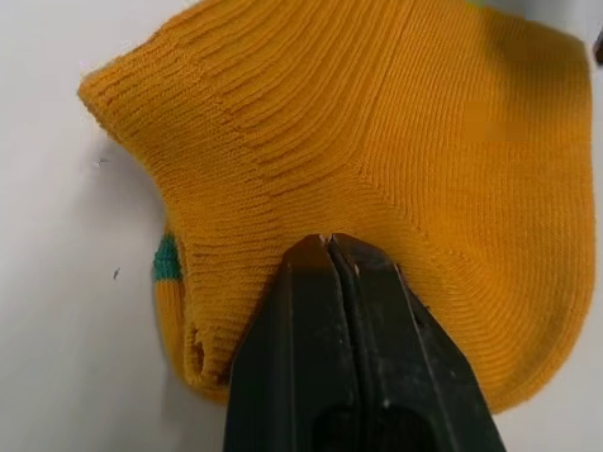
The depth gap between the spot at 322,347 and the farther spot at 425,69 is 2.0 inches.
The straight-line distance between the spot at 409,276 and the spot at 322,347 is 1.5 inches.
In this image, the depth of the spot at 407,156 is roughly 4.2 inches.
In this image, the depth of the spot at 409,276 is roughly 3.8 inches.
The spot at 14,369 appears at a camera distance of 3.7 inches.
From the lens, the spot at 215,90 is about 3.5 inches away.
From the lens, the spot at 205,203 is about 3.6 inches away.
